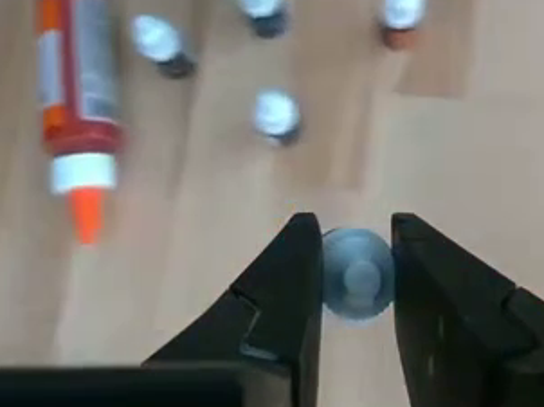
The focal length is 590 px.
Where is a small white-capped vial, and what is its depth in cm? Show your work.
Pixel: (357, 272)
Opposite edges: (358, 229), (358, 321)
Span in the image = 321 − 229 = 92 px
Physical span ≈ 1.5 cm
Distance = focal length × physical span ÷ span in the image = 590 × 1.5 ÷ 92 = 9.6 cm
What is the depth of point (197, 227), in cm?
27.5
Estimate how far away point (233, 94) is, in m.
0.288
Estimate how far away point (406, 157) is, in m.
0.272
